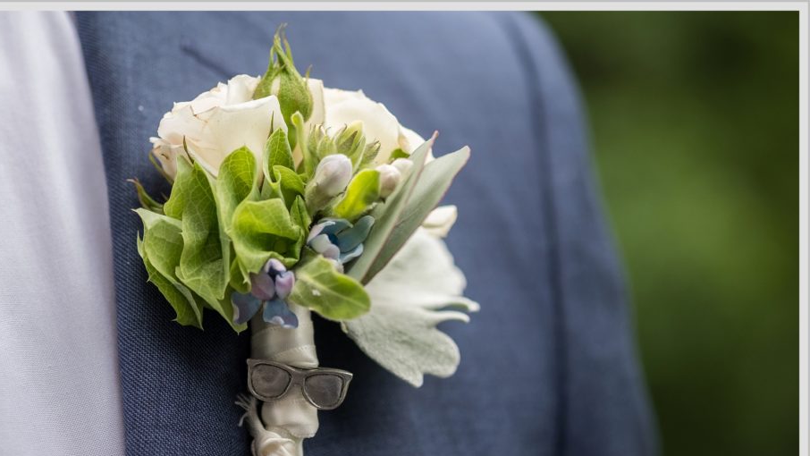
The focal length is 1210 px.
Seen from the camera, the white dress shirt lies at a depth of 11.9 inches.
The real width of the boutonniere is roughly 3.2 inches.
